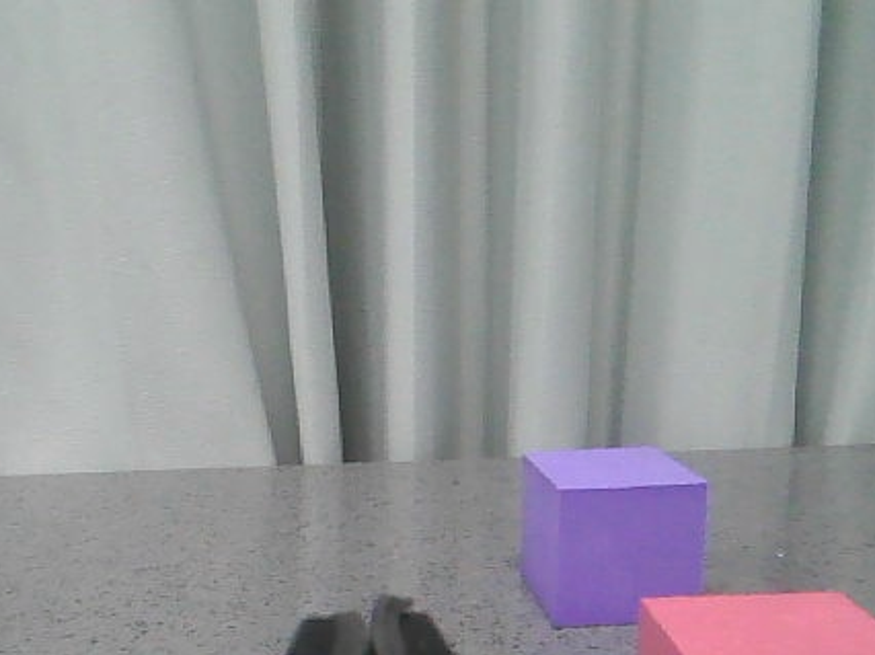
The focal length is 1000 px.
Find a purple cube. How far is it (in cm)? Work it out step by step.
Position in the image: (615, 518)
Endpoints: (522, 536), (705, 536)
Apparent span = 705 - 522 = 183 px
True span: about 8.0 cm
Depth = focal length * true span / apparent span = 1000 * 8.0 / 183 = 43.7 cm
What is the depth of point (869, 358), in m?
0.678
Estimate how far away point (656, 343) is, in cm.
69.2
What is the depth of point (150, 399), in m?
0.662
